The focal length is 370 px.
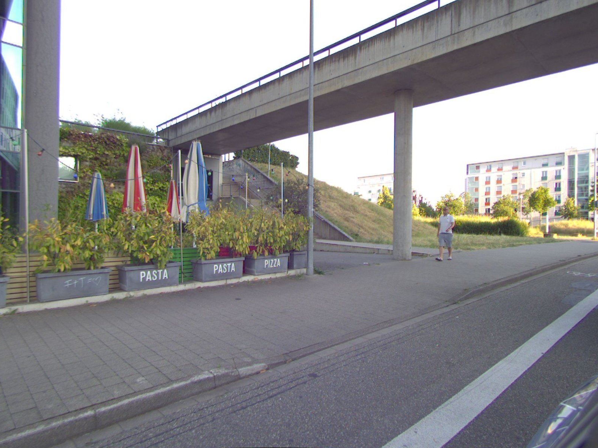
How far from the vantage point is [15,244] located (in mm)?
4984

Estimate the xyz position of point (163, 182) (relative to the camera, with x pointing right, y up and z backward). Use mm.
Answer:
(-7774, 2285, -20784)

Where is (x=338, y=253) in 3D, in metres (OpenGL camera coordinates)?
(1.54, -1.12, -14.73)

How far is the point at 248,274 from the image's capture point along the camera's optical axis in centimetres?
799

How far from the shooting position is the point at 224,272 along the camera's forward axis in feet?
24.4

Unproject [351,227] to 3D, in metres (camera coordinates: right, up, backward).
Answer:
(3.01, -0.19, -21.91)

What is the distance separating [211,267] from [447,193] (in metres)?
72.7

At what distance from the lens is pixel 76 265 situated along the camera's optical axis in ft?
19.7

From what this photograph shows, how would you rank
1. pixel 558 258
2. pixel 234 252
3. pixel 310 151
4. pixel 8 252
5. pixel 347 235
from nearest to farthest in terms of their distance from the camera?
pixel 8 252, pixel 234 252, pixel 310 151, pixel 558 258, pixel 347 235

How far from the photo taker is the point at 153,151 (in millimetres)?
20425

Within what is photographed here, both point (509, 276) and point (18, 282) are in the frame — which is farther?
point (509, 276)

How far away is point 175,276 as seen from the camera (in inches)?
265

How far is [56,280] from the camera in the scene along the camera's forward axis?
5.37m

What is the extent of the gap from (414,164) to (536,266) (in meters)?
4.57

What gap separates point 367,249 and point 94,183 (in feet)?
38.5

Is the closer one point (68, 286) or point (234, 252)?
point (68, 286)

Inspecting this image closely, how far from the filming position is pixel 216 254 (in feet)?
26.0

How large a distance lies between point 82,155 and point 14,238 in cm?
1470

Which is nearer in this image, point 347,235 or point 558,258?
point 558,258

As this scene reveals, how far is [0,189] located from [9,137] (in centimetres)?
850

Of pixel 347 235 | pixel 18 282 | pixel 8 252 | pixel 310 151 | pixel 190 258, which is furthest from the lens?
pixel 347 235

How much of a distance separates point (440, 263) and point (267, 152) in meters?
20.1

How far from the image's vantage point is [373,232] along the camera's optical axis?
2293 cm
